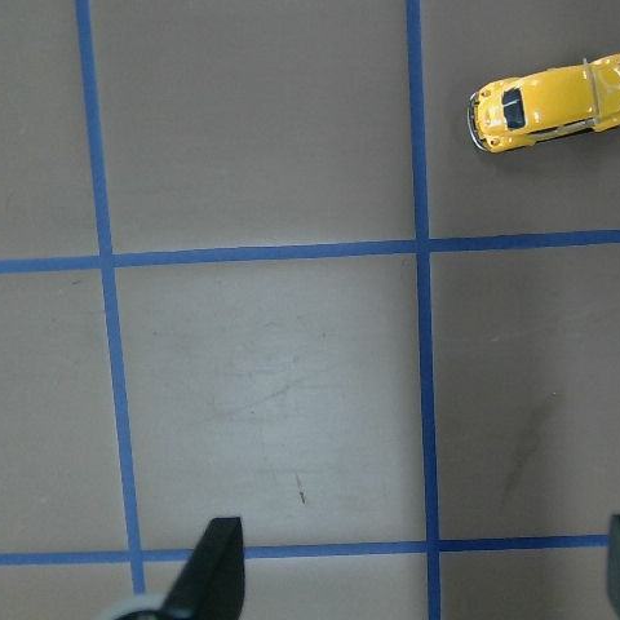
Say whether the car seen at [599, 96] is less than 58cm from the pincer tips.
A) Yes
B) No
A)
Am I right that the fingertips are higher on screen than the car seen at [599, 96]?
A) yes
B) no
B)
